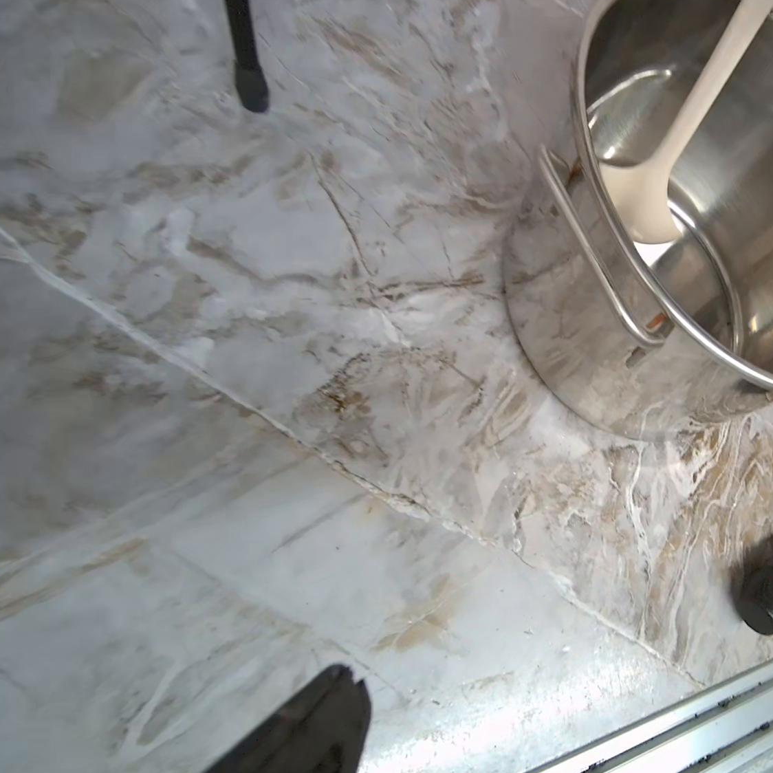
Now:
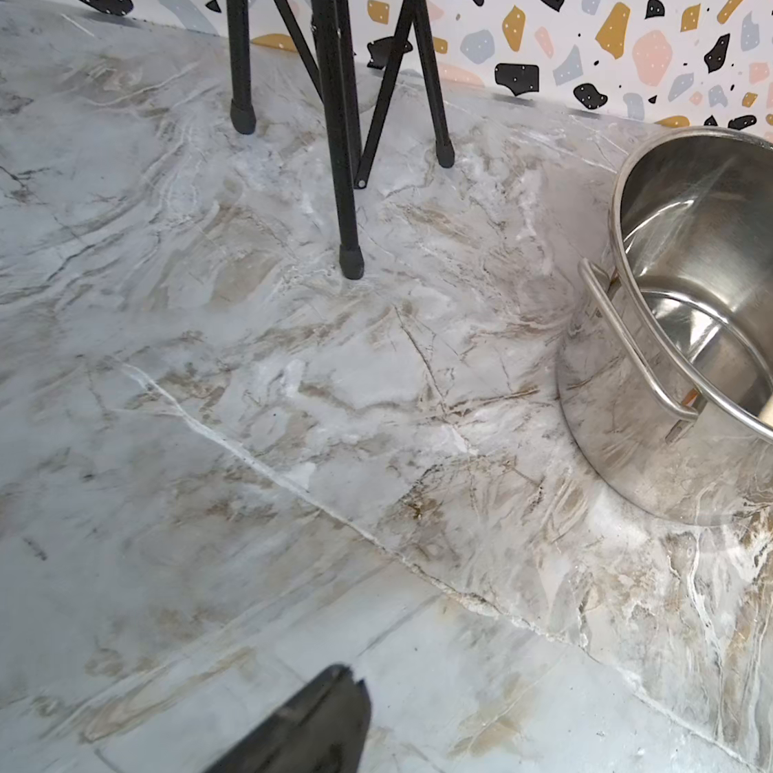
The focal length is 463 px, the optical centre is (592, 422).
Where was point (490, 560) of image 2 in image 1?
[422, 461]
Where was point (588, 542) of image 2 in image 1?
[528, 449]
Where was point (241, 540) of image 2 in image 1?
[121, 422]
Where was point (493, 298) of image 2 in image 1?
[435, 162]
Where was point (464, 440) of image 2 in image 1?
[395, 329]
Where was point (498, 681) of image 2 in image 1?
[426, 581]
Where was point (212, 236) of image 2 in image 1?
[51, 19]
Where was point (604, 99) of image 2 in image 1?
out of view
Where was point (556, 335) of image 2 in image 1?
[506, 218]
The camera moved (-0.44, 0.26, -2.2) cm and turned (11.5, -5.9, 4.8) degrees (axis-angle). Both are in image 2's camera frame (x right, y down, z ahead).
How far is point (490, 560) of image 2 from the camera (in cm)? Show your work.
Match in image 1: (422, 461)
Lens distortion: small, but non-square pixels can throw off triangulation
Estimated depth: about 33.4 cm
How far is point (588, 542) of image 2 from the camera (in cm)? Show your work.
Match in image 1: (528, 449)
Lens distortion: small, but non-square pixels can throw off triangulation
Estimated depth: about 36.4 cm
